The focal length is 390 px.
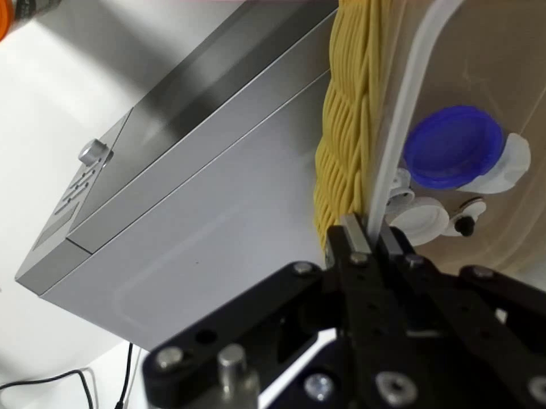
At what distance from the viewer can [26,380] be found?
2.761 feet

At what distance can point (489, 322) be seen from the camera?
9.2cm

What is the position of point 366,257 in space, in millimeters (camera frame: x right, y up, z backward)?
(31, -18, -129)

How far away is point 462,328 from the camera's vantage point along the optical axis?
9.0 centimetres

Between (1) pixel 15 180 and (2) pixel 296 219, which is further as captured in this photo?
(1) pixel 15 180

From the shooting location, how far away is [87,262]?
306mm

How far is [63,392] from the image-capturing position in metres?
0.825

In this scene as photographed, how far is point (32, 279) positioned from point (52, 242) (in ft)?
0.114

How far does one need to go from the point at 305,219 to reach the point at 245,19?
200 mm

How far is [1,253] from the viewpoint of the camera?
622 millimetres

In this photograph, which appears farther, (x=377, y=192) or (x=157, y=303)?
(x=157, y=303)

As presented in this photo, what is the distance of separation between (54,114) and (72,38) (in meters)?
0.102

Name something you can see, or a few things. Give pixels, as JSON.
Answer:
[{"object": "clear plastic box", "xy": [484, 74]}, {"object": "basket", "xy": [351, 113]}]

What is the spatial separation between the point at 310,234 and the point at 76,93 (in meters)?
0.356

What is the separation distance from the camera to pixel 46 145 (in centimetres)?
51.5

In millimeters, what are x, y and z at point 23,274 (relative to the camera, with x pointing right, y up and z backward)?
(-199, -56, -311)

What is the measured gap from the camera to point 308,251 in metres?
0.319

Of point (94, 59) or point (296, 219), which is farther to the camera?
point (94, 59)
